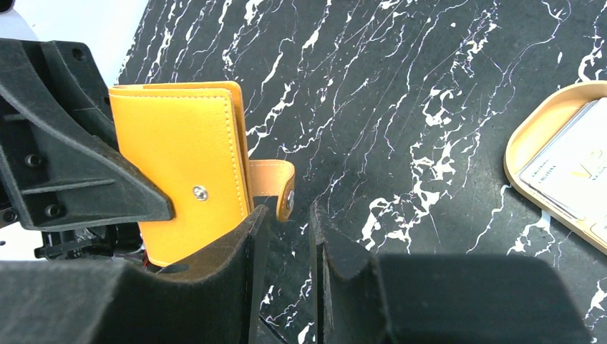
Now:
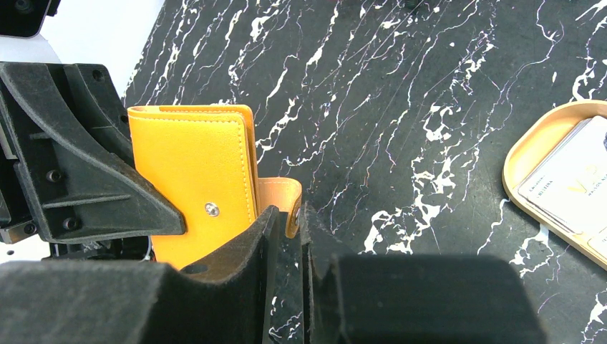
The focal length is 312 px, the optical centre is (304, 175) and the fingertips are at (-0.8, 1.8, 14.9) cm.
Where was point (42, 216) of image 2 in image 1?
[22, 203]
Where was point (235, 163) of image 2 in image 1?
[223, 142]
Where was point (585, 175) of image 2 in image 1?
[590, 160]
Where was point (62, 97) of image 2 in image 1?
[39, 75]
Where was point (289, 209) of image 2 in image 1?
[281, 192]
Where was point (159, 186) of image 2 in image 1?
[144, 169]
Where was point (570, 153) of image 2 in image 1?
[575, 137]
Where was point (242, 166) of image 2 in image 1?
[230, 146]
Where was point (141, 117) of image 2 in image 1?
[122, 95]
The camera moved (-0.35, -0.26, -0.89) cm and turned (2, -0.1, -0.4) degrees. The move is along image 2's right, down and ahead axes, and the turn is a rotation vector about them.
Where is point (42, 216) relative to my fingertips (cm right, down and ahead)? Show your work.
Same point in image 1: (22, 203)
Lens distortion: small
Corrected for the turn = (22, 203) rotated by (-2, 0.1, 0.4) degrees = (22, 212)
Disparity in x = 22 - 42 = -20 px
Pixels from centre = 22 - 304 = -282 px
Depth = (focal length * move right - pixels from centre * move ahead) / disparity = (312 * (-0.35) - (-282) * (-0.89)) / (-20) = (-109.2 - 250.98) / (-20) = -360.18 / (-20) = 18.0 cm
Right of the camera ~ -15.3 cm
Down from the camera ~ 2.4 cm
From the fingertips = (right, down, depth) - fingertips = (-15.3, 2.4, 18.0) - (-0.8, 1.8, 14.9) = (-14.5, 0.6, 3.1) cm
Is that point where the fingertips would close? no
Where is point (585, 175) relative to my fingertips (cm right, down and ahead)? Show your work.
Same point in image 1: (590, 160)
Lens distortion: small
Corrected for the turn = (590, 160) rotated by (-2, 0.1, 0.4) degrees = (591, 173)
Disparity in x = 591 - 585 = 6 px, too small to triangulate
Depth by eye ~ 25.5 cm
Right of the camera ~ 23.4 cm
Down from the camera ~ 0.1 cm
From the fingertips = (right, down, depth) - fingertips = (23.4, 0.1, 25.5) - (-0.8, 1.8, 14.9) = (24.2, -1.7, 10.6) cm
Is that point where the fingertips would close? no
